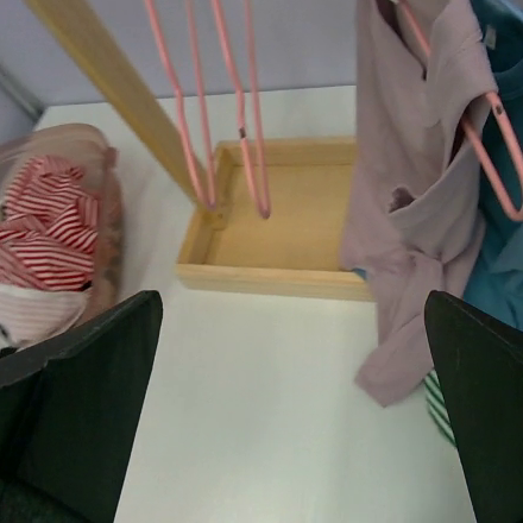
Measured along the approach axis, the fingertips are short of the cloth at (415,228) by 18.8 centimeters.
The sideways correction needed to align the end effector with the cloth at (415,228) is 10.5 centimeters right.
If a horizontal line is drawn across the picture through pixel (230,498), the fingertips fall above it.
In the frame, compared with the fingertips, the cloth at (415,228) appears higher.
